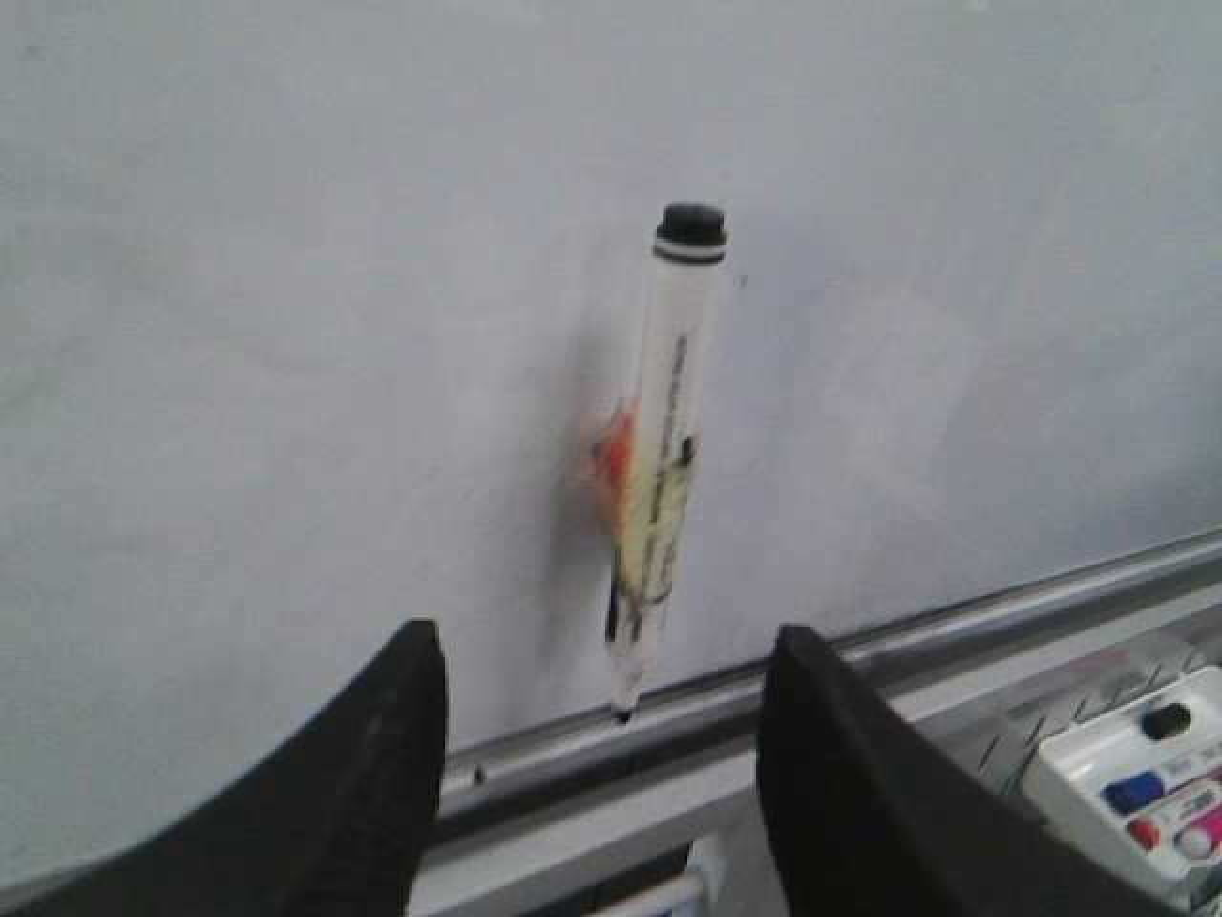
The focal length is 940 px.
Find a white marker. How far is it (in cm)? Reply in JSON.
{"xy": [690, 239], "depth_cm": 18.9}
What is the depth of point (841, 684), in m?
0.097
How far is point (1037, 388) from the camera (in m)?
0.325
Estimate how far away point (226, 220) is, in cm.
16.2
